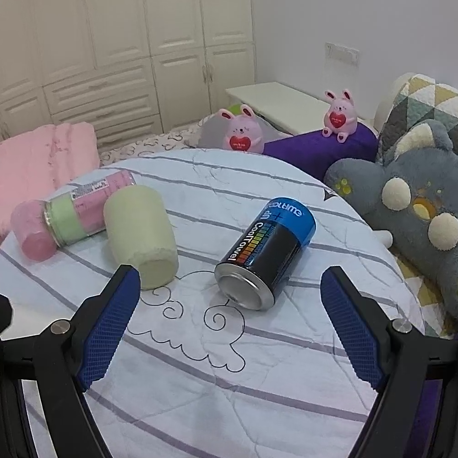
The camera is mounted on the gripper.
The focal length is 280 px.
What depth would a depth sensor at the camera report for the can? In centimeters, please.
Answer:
Its depth is about 24.7 cm.
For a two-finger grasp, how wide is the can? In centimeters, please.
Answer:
Just about 5.6 cm.
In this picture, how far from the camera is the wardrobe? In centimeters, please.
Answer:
The wardrobe sits about 141.7 cm away.
